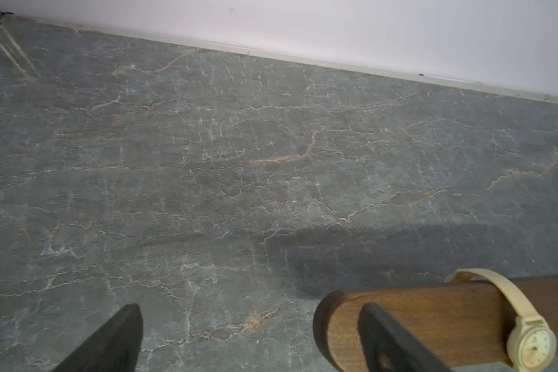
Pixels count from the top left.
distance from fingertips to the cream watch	8 inches
